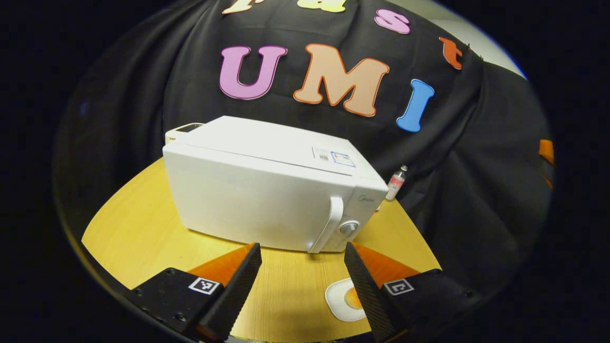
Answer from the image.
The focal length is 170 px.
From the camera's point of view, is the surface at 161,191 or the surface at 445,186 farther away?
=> The surface at 445,186.
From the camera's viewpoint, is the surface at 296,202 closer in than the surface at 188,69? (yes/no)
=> Yes.
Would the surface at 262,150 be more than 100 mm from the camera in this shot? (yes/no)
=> Yes.
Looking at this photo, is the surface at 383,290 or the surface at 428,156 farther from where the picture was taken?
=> The surface at 428,156.
